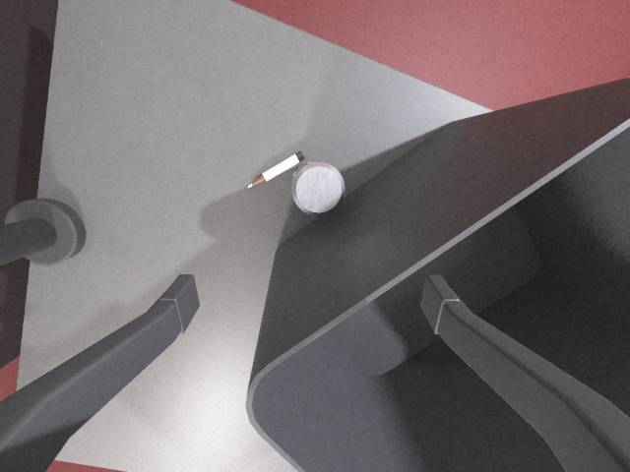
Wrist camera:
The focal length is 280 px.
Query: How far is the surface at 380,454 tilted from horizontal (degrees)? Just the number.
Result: 90
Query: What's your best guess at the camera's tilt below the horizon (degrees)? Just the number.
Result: 75
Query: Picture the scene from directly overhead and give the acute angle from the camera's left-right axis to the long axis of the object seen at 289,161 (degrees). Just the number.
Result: 29
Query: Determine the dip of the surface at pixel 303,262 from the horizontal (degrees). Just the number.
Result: 90
